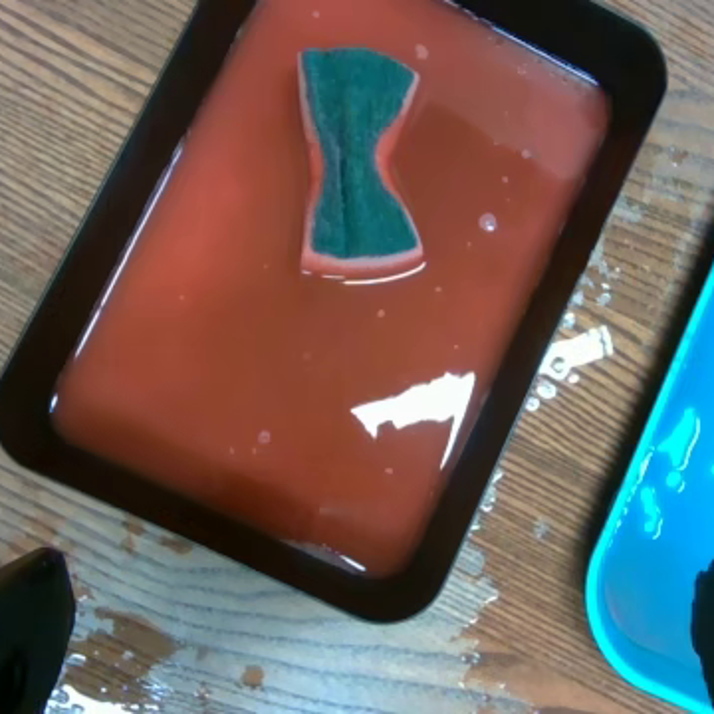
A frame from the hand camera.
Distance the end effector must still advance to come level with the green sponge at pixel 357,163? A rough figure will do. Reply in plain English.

Only counting the approach direction, the green sponge at pixel 357,163 is forward of the fingertip plane by 20 centimeters.

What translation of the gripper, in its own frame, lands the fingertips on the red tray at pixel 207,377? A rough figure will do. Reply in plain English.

The TCP reaches the red tray at pixel 207,377 after a tool-frame translation of 8 centimeters left, 6 centimeters down and 18 centimeters forward.

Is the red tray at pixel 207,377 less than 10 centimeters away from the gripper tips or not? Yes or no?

No.

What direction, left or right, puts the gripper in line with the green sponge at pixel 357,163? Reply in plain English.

With the gripper as reference, the green sponge at pixel 357,163 sits to the left.

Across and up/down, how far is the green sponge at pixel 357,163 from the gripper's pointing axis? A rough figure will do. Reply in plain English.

The in-plane displacement from the gripper axis to the green sponge at pixel 357,163 amounts to 1 centimeter to the left and 3 centimeters up.

